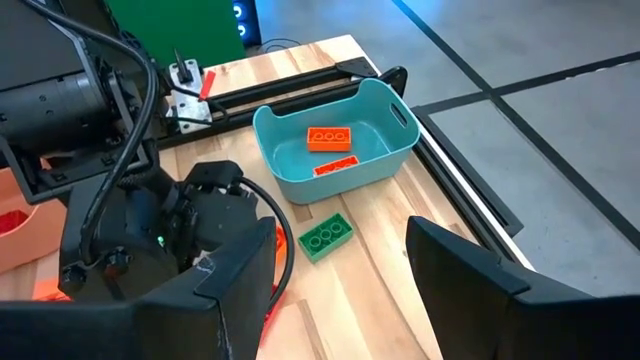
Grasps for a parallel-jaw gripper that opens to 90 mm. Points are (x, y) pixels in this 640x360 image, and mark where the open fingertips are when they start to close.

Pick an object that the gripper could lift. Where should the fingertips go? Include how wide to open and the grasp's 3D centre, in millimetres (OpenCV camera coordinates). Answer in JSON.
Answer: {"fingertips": [[343, 165], [357, 195]], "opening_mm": 50, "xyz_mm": [40, 3, 419]}

